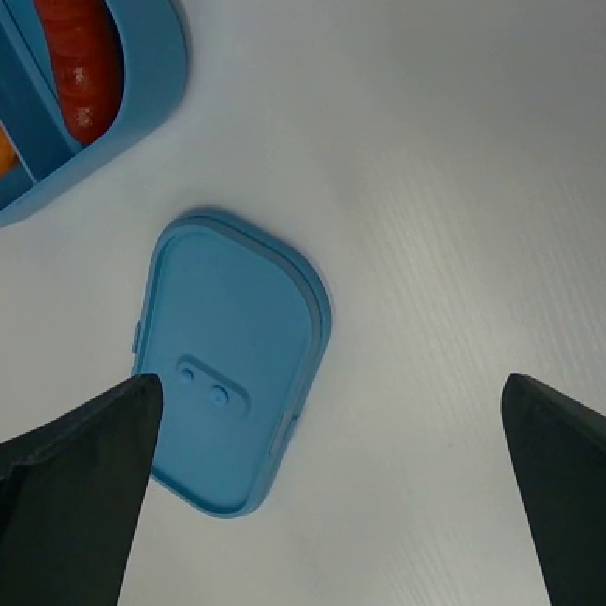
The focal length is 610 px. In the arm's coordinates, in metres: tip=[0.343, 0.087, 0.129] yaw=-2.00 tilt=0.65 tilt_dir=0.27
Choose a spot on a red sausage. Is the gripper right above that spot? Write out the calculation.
Red sausage: pixel (76, 22)
Spot straight below the gripper: (462, 255)
Error right in the image ≈ -0.160 m
Error up in the image ≈ 0.091 m
Image right, in the arm's axes = (cos(yaw), sin(yaw)) = (cos(-2.00), sin(-2.00)) = (-0.416, -0.909)
Image up, in the arm's axes = (-sin(yaw), cos(yaw)) = (0.909, -0.416)
Move = error right × image right + error up × image up = -0.160 × (-0.416, -0.909) + 0.091 × (0.909, -0.416) = (0.149, 0.108) m
Goal = tip + move = (0.343, 0.087) + (0.149, 0.108) = (0.492, 0.195) m
Length of the move = √(0.149² + 0.108²) = 0.184 m
Lined up (within 0.02 m)? 0.184 ≥ 0.02, so no
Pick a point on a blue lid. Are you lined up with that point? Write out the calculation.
Blue lid: pixel (232, 331)
Spot straight below the gripper: (462, 255)
Error right in the image ≈ -0.113 m
Error up in the image ≈ -0.053 m
Image right, in the arm's axes = (cos(yaw), sin(yaw)) = (cos(-2.00), sin(-2.00)) = (-0.416, -0.909)
Image up, in the arm's axes = (-sin(yaw), cos(yaw)) = (0.909, -0.416)
Move = error right × image right + error up × image up = -0.113 × (-0.416, -0.909) + (-0.053) × (0.909, -0.416) = (-0.001, 0.125) m
Goal = tip + move = (0.343, 0.087) + (-0.001, 0.125) = (0.342, 0.212) m
Length of the move = √((-0.001)² + 0.125²) = 0.125 m
Lined up (within 0.02 m)? 0.125 ≥ 0.02, so no
